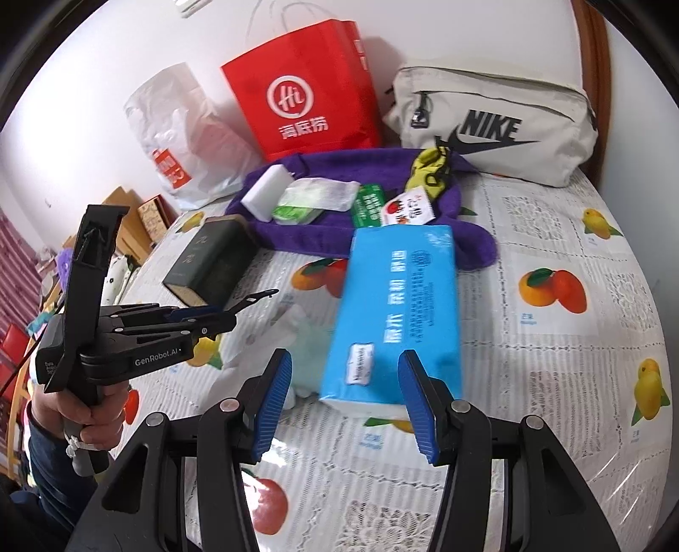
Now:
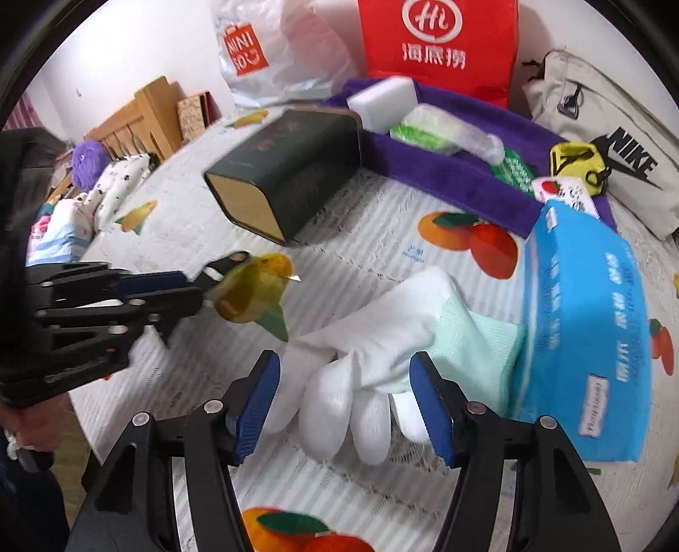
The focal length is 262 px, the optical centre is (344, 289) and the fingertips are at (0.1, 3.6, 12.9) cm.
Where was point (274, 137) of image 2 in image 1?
[194, 251]
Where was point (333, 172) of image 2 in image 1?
[237, 261]
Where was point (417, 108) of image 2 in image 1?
[287, 189]
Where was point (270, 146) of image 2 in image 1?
[192, 258]
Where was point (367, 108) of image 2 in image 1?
[252, 203]
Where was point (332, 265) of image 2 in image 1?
[243, 320]
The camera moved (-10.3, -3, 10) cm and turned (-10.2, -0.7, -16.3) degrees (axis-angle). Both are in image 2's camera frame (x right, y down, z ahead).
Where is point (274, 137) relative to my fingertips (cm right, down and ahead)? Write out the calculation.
In image 1: (194, 251)
Lens distortion: too large to triangulate
Depth ~ 17.4 cm
Right of the camera ~ -5.5 cm
Down from the camera ~ -11.8 cm
Offset = (right, down, depth) - fingertips = (-5.5, -11.8, 17.4) - (0.1, 3.6, 12.9) = (-5.6, -15.4, 4.5) cm
Between the fingers? no
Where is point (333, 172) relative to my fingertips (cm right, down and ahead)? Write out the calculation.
In image 1: (237, 261)
Lens distortion: too large to triangulate
Depth ~ 19.8 cm
Right of the camera ~ -0.9 cm
Down from the camera ~ -9.5 cm
Offset = (right, down, depth) - fingertips = (-0.9, -9.5, 19.8) - (0.1, 3.6, 12.9) = (-1.0, -13.1, 6.9) cm
Between the fingers? no
